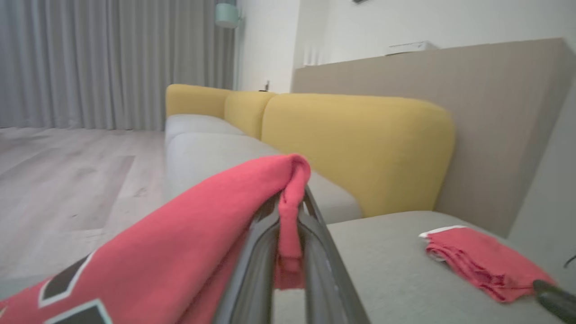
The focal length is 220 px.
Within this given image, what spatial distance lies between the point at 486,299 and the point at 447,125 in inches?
23.76

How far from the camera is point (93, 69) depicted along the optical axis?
2.596m

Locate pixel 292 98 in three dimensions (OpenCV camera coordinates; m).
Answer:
(0.023, -0.432, 1.287)

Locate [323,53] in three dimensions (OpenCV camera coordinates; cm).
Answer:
(29.1, -99.8, 184.0)

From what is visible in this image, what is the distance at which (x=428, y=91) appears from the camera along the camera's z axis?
0.870 metres

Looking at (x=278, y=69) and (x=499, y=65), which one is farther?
(x=278, y=69)

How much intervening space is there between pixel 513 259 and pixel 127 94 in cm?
374.4

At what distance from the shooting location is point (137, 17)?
2.644 metres

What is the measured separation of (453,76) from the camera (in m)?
0.788

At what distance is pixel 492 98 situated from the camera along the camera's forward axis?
2.253 ft

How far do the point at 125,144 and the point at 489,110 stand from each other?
2838mm

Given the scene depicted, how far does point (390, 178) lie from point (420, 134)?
162 millimetres

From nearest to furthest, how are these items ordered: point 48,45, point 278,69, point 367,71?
point 367,71
point 278,69
point 48,45

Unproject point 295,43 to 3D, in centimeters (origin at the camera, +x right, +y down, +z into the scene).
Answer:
(5.3, -102.5, 174.2)

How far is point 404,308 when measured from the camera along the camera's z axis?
27.0 cm

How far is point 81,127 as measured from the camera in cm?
271.4

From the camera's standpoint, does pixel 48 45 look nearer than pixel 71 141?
No

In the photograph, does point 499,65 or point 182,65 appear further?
point 182,65

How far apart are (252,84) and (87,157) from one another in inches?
70.88

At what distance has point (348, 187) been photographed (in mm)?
824

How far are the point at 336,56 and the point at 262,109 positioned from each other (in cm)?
72.8

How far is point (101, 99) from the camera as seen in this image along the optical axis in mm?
2729

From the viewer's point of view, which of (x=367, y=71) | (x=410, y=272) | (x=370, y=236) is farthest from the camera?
(x=367, y=71)
